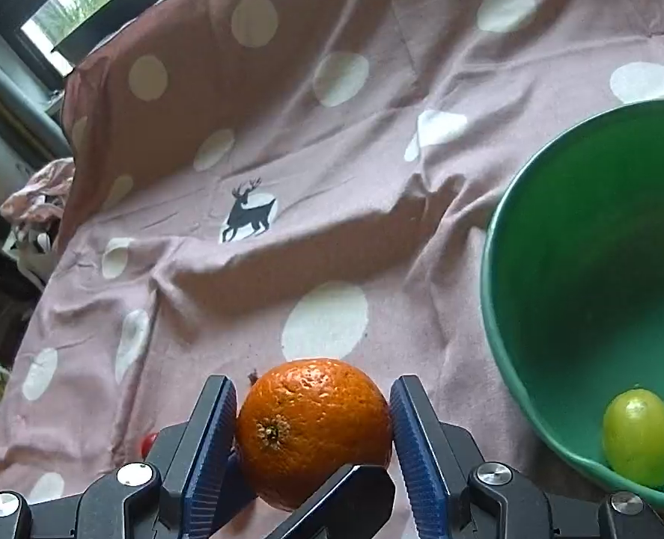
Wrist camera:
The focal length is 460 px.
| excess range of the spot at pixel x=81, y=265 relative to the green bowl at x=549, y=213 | 0.345 m |
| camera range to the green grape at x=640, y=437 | 0.150 m |
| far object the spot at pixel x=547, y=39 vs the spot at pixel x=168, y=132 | the spot at pixel x=168, y=132 |
